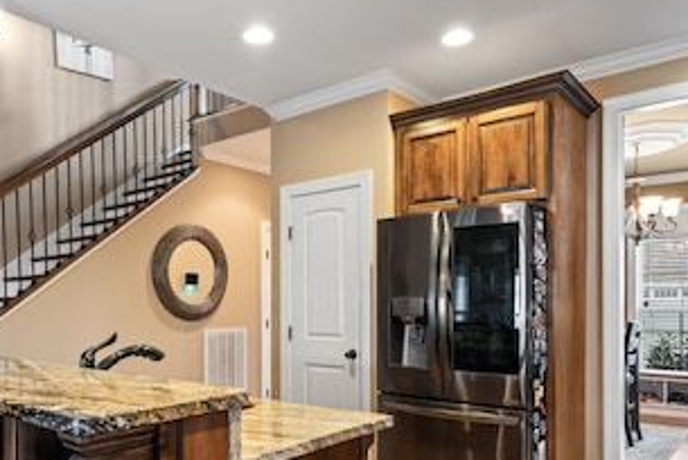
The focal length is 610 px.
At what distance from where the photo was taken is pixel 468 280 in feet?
11.0

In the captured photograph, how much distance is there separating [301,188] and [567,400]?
86.5 inches

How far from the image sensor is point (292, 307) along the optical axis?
434 cm

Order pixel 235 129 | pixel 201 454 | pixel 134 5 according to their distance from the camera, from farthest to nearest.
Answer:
pixel 235 129 > pixel 134 5 > pixel 201 454

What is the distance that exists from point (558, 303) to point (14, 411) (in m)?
2.98

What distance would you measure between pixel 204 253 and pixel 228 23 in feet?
9.27

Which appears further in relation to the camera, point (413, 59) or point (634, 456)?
point (634, 456)

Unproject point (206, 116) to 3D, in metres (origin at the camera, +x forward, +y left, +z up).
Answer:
(5.81, 1.34, 1.05)

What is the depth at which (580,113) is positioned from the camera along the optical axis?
12.6ft

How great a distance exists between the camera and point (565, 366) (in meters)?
3.47

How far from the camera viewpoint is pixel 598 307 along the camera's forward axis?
3794 millimetres

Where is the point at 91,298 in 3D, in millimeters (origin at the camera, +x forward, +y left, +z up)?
(4645, 2046, -560)

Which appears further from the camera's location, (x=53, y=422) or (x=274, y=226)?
(x=274, y=226)

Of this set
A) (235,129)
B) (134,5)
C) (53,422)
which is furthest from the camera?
(235,129)

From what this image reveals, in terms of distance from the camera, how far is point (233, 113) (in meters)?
5.54

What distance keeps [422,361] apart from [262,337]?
125 inches

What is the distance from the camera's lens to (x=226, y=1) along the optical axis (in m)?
3.09

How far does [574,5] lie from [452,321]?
5.47 feet

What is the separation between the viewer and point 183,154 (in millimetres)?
6089

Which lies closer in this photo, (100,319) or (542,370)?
(542,370)

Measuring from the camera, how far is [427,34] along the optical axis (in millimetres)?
3531

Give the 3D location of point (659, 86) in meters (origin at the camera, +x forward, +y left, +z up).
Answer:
(3.79, -1.76, 0.78)

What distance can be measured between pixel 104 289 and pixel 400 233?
259cm
